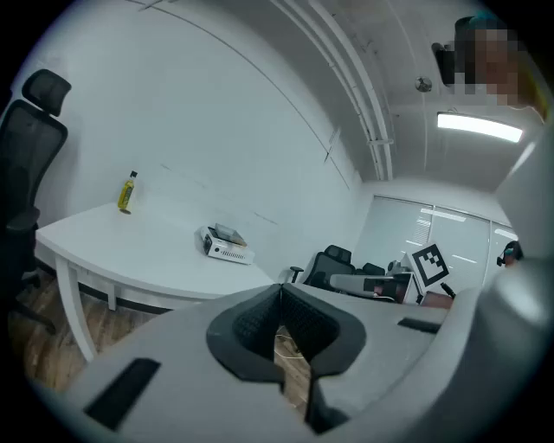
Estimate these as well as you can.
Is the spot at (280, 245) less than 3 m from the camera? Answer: Yes
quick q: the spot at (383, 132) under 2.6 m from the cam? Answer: Yes
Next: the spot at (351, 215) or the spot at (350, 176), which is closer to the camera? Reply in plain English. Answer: The closer one is the spot at (350, 176).
